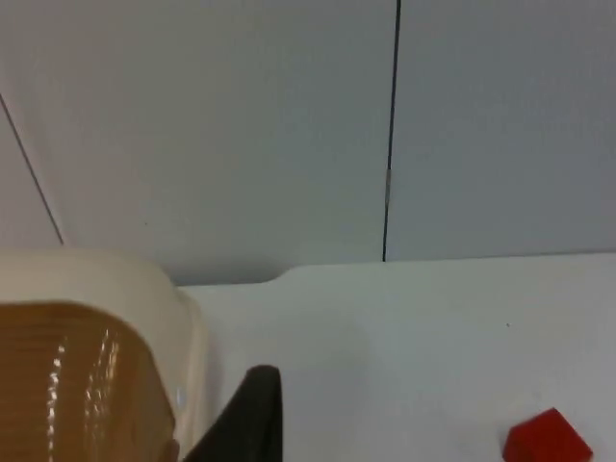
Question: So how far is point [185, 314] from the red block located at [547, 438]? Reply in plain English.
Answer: A straight line from point [185, 314] to the red block located at [547, 438] would be 324mm long.

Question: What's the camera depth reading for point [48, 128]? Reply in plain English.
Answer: The estimated depth of point [48, 128] from the camera is 611mm.

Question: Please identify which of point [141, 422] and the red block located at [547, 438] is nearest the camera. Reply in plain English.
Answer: In the depth comparison of point [141, 422] and the red block located at [547, 438], the closer one is point [141, 422].

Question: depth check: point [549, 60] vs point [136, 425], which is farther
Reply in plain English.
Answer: Of the pair point [549, 60] and point [136, 425], the one farther out is point [549, 60].

